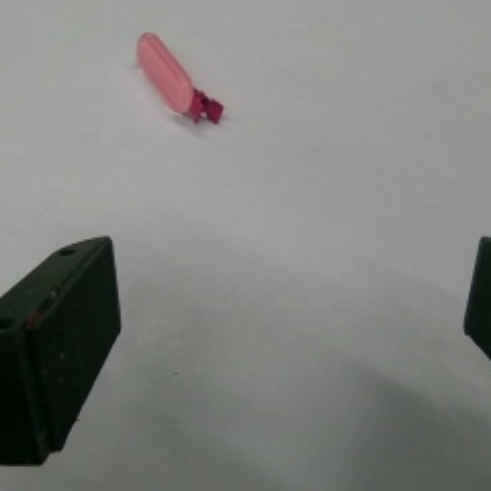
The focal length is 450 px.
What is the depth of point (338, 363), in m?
0.118
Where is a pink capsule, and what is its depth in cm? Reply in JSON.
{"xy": [187, 101], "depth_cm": 16.7}
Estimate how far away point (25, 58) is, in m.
0.188
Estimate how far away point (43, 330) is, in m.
0.066
